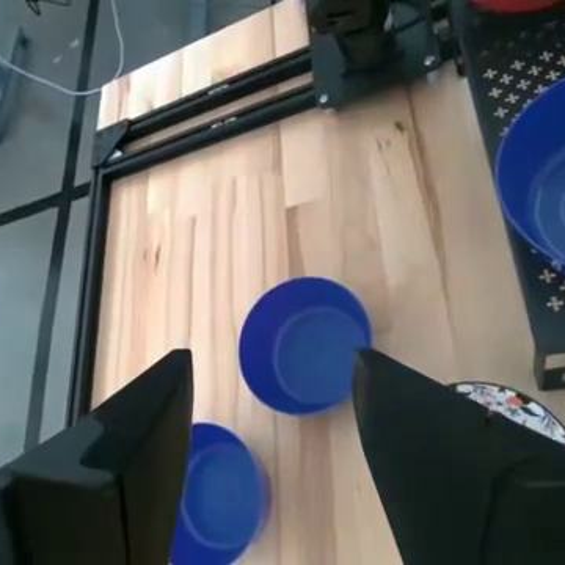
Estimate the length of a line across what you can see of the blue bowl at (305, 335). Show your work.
True span ≈ 12.0 cm
Opposite edges: (277, 410), (328, 280)
Apparent span = sqrt((328 - 277)^2 + (410 - 280)^2) = 140 px
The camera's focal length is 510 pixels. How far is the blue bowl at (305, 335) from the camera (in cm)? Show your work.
Distance from the camera = focal length * true span / apparent span = 510 * 12.0 / 140 = 43.7 cm
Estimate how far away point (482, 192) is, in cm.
44.3
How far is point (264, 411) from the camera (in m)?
0.47
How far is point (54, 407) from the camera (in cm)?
177.4
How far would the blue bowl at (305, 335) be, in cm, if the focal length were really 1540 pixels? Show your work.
Distance from the camera = focal length * true span / apparent span = 1540 * 12.0 / 140 = 132.0 cm
